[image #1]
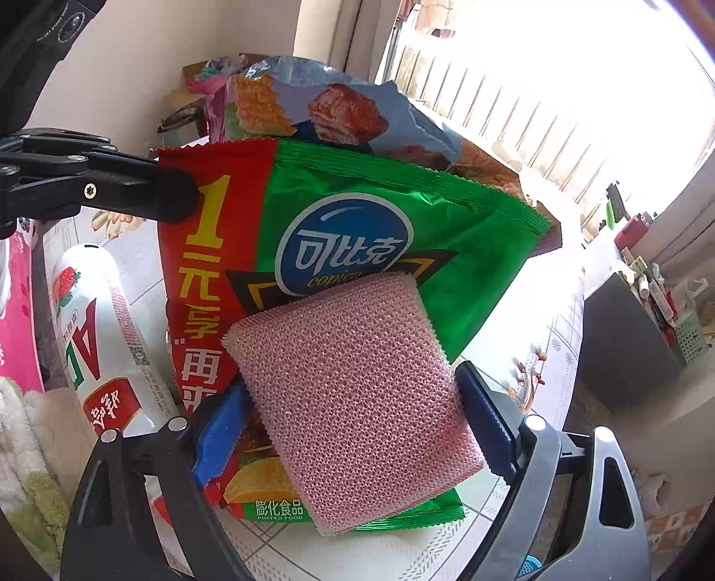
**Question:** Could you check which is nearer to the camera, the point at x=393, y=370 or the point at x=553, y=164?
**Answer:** Between the point at x=393, y=370 and the point at x=553, y=164, the one more in the foreground is the point at x=393, y=370.

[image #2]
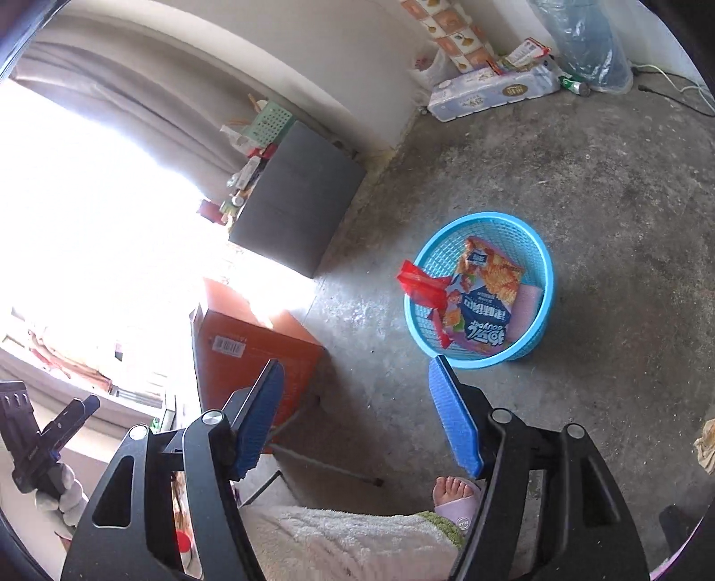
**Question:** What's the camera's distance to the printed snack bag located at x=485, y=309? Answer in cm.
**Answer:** The z-distance from the camera to the printed snack bag located at x=485, y=309 is 42.2 cm.

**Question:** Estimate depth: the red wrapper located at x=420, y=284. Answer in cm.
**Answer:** Looking through the camera, the red wrapper located at x=420, y=284 is about 43.8 cm away.

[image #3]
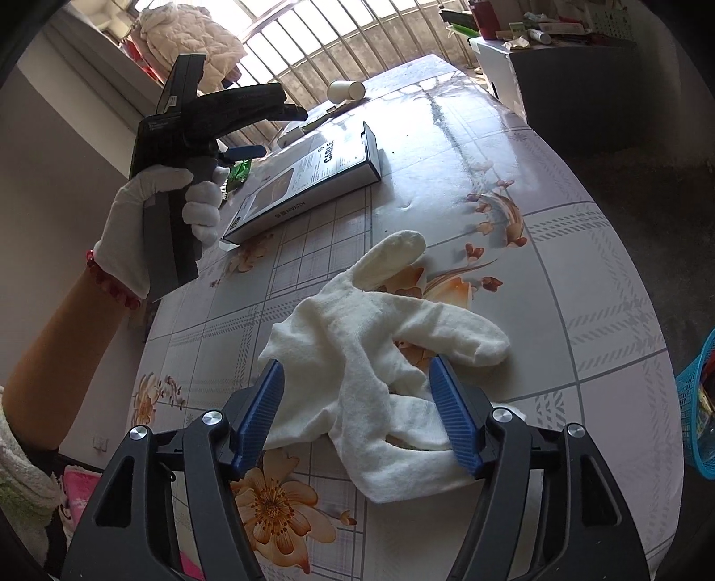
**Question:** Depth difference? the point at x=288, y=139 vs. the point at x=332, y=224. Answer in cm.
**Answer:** The point at x=288, y=139 sits deeper in the scene than the point at x=332, y=224, by 27.4 cm.

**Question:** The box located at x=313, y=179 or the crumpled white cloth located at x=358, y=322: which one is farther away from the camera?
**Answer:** Comparing the crumpled white cloth located at x=358, y=322 and the box located at x=313, y=179, the more distant object is the box.

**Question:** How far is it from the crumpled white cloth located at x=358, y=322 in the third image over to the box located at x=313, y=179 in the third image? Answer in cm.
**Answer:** In the real scene, the crumpled white cloth located at x=358, y=322 in the third image and the box located at x=313, y=179 in the third image are separated by 16.6 cm, point to point.

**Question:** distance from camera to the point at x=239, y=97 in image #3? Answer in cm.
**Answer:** The range from the camera to the point at x=239, y=97 in image #3 is 16.0 cm.

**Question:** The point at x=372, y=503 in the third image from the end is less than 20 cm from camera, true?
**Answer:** Yes.

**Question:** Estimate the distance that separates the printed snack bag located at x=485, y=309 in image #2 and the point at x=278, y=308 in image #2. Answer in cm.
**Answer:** The 3D distance between the printed snack bag located at x=485, y=309 in image #2 and the point at x=278, y=308 in image #2 comes to 98.3 cm.

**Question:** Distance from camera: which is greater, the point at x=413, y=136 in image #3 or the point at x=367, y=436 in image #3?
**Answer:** Comparing the point at x=367, y=436 in image #3 and the point at x=413, y=136 in image #3, the more distant object is the point at x=413, y=136 in image #3.

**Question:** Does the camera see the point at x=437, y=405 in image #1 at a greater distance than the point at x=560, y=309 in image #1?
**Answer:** No.

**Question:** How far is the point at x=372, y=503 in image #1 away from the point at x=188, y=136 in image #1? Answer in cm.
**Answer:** The actual distance between the point at x=372, y=503 in image #1 and the point at x=188, y=136 in image #1 is close to 142.7 cm.

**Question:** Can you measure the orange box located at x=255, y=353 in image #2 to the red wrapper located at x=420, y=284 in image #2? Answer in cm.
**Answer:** The straight-line distance between the orange box located at x=255, y=353 in image #2 and the red wrapper located at x=420, y=284 in image #2 is 59.0 cm.

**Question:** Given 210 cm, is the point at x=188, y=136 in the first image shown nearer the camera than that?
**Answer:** Yes.

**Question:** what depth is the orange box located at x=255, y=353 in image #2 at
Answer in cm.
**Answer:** The distance between the lens and the orange box located at x=255, y=353 in image #2 is 80.5 cm.

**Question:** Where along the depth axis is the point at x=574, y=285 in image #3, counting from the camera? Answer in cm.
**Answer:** The camera's distance to the point at x=574, y=285 in image #3 comes out to 10.1 cm.

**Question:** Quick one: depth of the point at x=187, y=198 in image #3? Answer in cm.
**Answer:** Looking through the camera, the point at x=187, y=198 in image #3 is about 17.1 cm away.

